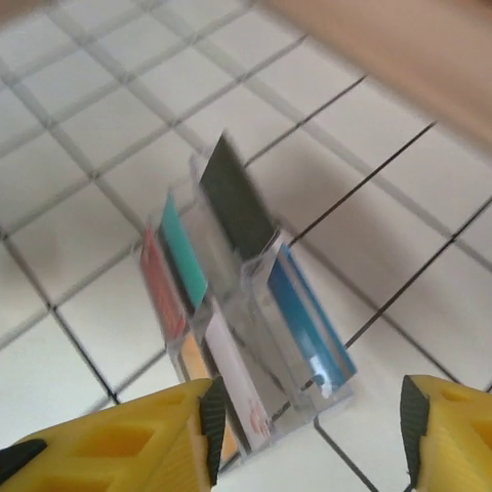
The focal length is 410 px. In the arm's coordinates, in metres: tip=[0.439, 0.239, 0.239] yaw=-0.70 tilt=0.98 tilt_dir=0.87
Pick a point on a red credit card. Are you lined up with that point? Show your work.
Red credit card: at (157, 279)
Going straight down, the gripper lands at: (309, 452)
Gap right in the image ≈ -0.119 m
Gap up in the image ≈ 0.122 m
Image right, in the arm's axes = (cos(yaw), sin(yaw)) = (cos(-0.70), sin(-0.70)) = (0.765, -0.644)
Image up, in the arm's axes = (-sin(yaw), cos(yaw)) = (0.644, 0.765)
Move = gap right × image right + gap up × image up = -0.119 × (0.765, -0.644) + 0.122 × (0.644, 0.765) = (-0.012, 0.170) m
Target = tip + move = (0.439, 0.239) + (-0.012, 0.170) = (0.427, 0.409) m
Distance to move = √((-0.012)² + 0.170²) = 0.170 m
Lined up (within 0.02 m)? 0.170 ≥ 0.02, so no
